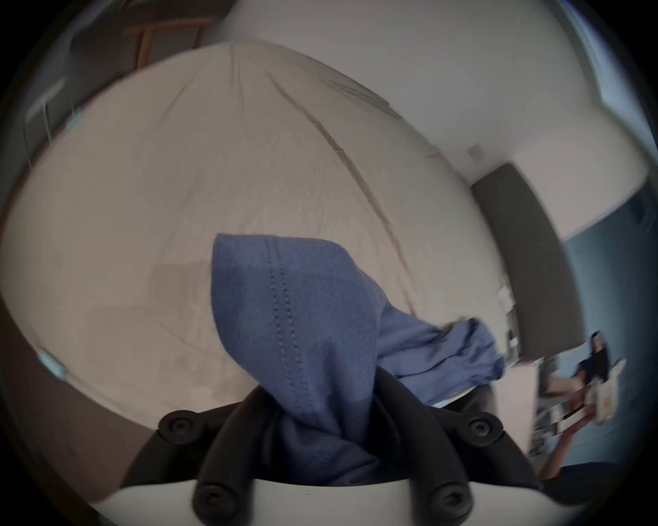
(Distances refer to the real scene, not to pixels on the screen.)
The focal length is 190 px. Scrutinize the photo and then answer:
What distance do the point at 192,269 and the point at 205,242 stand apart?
0.035m

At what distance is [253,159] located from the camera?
0.274 m

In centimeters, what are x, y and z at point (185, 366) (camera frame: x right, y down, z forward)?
(-13.6, 9.7, 13.5)

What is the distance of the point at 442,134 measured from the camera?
41.83 inches

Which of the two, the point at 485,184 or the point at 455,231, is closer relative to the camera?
the point at 455,231

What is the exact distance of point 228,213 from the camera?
22.1 centimetres

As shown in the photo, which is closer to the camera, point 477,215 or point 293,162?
point 293,162

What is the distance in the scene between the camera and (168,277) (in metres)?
0.157

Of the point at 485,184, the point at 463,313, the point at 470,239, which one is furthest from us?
the point at 485,184

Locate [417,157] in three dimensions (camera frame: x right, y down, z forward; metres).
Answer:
(0.421, -0.508, 0.780)

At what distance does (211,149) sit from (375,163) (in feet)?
1.351

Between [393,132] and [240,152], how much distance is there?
0.793 metres

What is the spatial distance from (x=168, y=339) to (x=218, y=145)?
11.41 inches

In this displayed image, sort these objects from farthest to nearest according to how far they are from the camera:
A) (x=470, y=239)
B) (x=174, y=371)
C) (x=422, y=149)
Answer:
1. (x=422, y=149)
2. (x=470, y=239)
3. (x=174, y=371)

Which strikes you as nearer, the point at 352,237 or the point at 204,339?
the point at 204,339

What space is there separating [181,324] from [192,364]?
0.041 m

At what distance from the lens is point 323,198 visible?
318 mm

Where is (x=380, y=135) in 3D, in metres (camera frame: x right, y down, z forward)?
(0.194, -0.489, 0.625)

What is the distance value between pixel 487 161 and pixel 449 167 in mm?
453

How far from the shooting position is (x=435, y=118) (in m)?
0.972

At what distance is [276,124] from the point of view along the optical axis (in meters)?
0.340

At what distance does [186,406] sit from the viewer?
11.7 centimetres

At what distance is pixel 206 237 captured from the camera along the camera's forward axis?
19.6 cm
